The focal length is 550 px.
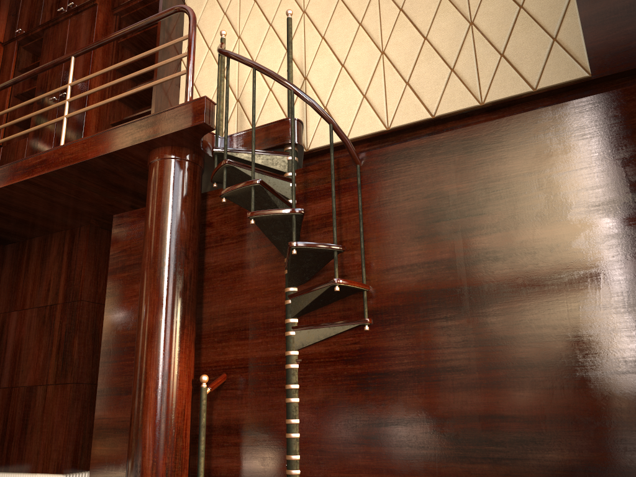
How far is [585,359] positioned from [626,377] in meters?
0.15

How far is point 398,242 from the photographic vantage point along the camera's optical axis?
2.74 metres

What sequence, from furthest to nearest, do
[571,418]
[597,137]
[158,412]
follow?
[158,412], [597,137], [571,418]

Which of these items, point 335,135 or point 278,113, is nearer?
point 335,135

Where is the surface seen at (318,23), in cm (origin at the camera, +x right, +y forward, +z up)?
(1, 410, 160)

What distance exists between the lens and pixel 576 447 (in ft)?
7.08

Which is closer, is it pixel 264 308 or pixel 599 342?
pixel 599 342

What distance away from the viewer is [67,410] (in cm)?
394

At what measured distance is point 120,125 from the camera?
3216 millimetres

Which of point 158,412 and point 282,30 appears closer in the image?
point 158,412

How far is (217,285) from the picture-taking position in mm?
3201

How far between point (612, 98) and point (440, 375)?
4.74ft

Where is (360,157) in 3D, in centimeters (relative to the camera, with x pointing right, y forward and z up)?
(23, 297, 44)

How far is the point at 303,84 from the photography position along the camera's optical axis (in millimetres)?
4025

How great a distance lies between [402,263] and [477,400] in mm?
718

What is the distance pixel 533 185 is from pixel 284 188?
51.3 inches

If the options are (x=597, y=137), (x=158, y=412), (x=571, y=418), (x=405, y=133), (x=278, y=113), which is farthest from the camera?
(x=278, y=113)

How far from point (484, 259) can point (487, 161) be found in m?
0.48

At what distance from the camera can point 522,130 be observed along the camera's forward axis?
2.59 metres

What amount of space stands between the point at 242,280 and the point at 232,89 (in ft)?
6.21

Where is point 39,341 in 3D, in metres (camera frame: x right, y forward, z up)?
(-2.16, 4.28, -0.80)

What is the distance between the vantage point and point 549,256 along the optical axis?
2.39m

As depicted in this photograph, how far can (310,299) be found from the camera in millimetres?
2749
